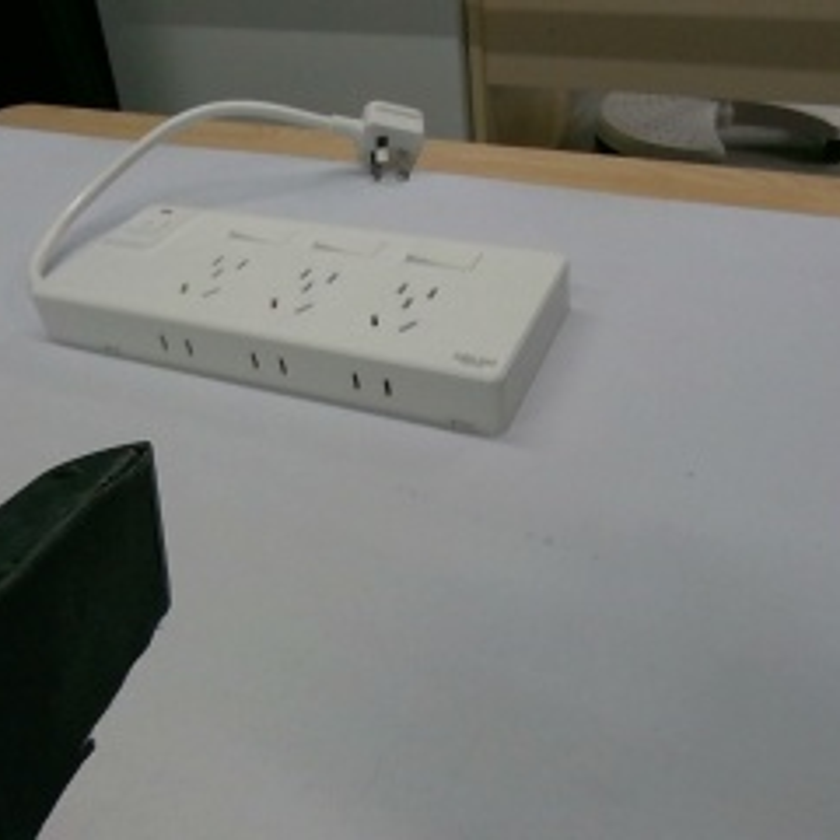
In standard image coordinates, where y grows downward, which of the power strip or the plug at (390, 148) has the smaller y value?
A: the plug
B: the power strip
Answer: A
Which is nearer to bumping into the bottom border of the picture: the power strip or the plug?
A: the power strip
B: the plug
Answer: A
